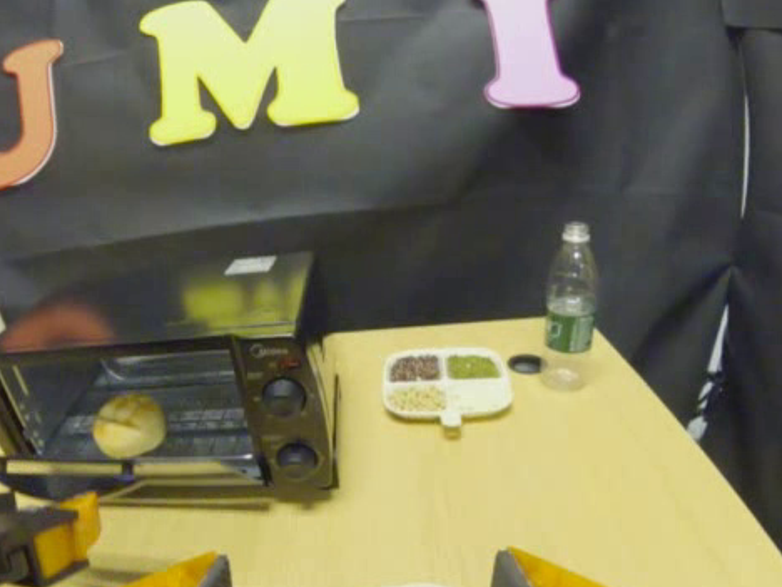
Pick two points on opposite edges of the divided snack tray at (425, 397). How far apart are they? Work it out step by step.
Real span ≈ 15.2 cm
Edge pixels: (381, 387), (510, 387)
Span in the image = 510 − 381 = 129 px
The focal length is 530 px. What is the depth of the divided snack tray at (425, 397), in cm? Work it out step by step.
Depth = focal length × real span / span in the image = 530 × 15.2 / 129 = 62.4 cm
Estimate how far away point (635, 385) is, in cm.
59.7
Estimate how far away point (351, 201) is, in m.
0.86
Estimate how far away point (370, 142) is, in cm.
82.0
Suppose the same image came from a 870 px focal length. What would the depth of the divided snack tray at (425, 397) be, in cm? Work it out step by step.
Depth = focal length × real span / span in the image = 870 × 15.2 / 129 = 102.5 cm
